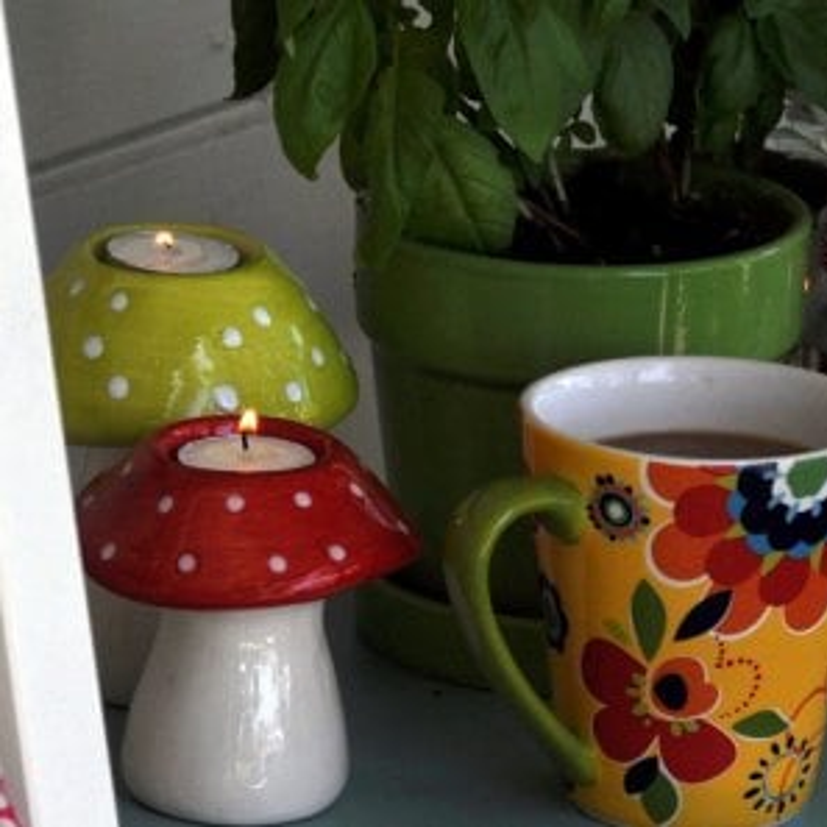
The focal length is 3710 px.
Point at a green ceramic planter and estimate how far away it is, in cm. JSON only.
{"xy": [513, 346], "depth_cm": 108.5}
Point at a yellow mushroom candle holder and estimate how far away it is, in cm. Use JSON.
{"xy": [179, 363], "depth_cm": 106.1}
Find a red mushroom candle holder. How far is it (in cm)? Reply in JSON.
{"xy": [238, 608], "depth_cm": 101.0}
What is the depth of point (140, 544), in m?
1.006
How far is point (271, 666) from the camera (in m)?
1.037
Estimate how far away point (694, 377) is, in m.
1.078
